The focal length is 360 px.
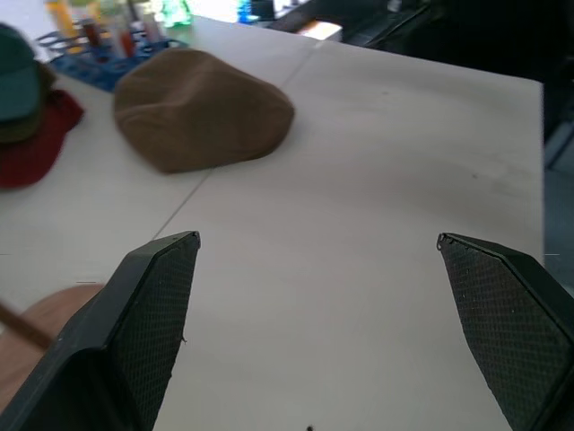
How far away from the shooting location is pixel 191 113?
42.2 cm

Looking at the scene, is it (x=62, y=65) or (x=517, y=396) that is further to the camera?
(x=62, y=65)

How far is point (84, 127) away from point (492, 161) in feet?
1.886

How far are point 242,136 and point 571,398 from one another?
0.426 meters

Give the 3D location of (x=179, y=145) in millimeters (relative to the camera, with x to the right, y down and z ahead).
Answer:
(-129, -87, 427)

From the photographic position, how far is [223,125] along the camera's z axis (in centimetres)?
44.0

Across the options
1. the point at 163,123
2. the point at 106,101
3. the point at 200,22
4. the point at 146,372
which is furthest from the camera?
the point at 200,22

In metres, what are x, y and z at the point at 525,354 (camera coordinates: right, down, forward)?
(0.046, 0.027, 0.068)

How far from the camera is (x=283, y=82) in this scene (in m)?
0.587

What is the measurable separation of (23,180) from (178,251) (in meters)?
0.465

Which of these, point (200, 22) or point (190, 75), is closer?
point (190, 75)

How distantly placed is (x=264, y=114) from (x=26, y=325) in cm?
34.4

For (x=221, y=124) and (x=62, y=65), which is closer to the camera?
(x=221, y=124)

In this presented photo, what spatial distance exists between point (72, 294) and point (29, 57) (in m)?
0.364

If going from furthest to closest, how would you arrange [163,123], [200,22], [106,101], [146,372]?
[200,22], [106,101], [163,123], [146,372]

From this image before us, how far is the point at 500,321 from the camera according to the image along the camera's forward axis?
75 mm

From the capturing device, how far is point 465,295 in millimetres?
89

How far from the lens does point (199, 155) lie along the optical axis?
43.4 cm

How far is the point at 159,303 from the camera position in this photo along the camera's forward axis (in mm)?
73

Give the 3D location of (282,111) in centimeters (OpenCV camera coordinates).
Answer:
(-0.5, -14.4, 47.9)

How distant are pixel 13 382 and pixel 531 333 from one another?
1.153 feet

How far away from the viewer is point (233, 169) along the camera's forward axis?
17.73 inches

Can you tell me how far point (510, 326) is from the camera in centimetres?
7.2
